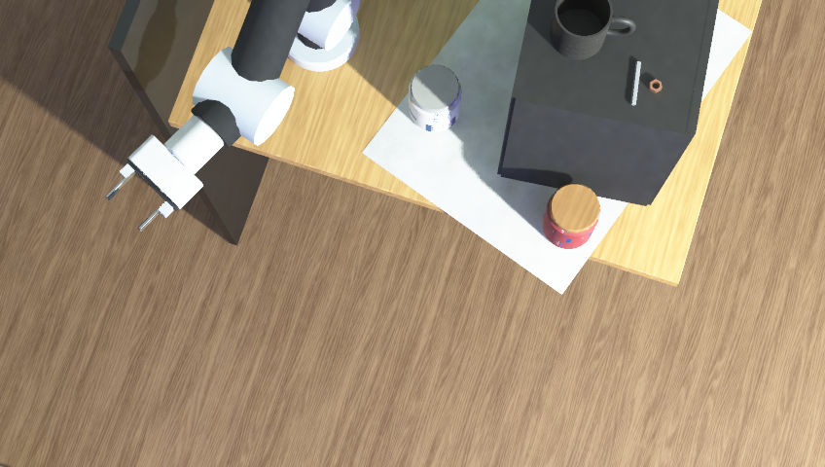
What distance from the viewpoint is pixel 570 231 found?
2238 mm

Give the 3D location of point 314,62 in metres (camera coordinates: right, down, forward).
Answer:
(-0.164, -0.287, 2.396)

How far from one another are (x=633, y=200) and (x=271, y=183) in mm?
1217

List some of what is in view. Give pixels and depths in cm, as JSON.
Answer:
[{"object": "mug", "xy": [585, 26], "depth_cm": 200.7}]

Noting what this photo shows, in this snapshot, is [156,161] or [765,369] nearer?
[156,161]

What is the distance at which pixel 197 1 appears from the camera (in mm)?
2356

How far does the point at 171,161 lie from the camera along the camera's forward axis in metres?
2.064

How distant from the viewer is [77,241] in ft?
10.901

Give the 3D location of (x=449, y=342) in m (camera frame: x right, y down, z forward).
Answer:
(0.086, 0.251, 3.261)

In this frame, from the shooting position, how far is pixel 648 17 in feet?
6.606

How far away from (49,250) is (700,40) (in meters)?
1.842

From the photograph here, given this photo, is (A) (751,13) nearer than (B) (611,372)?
Yes

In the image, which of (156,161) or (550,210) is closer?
(156,161)

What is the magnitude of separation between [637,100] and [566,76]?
0.104 meters

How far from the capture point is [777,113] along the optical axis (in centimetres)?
337.7

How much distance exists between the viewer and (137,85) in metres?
2.207

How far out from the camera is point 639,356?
3.250 meters

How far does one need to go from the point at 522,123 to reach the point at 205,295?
55.24 inches
